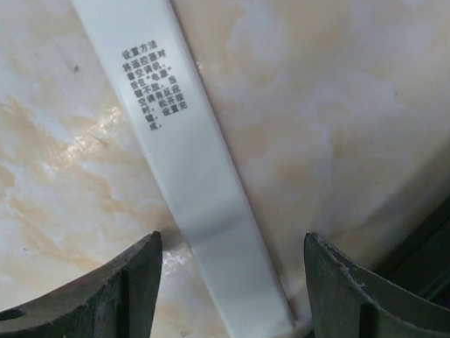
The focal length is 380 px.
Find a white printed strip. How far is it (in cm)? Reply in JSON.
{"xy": [122, 3], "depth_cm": 12.0}
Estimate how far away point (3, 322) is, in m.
0.065
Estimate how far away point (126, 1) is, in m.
0.120
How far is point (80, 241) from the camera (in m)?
0.151
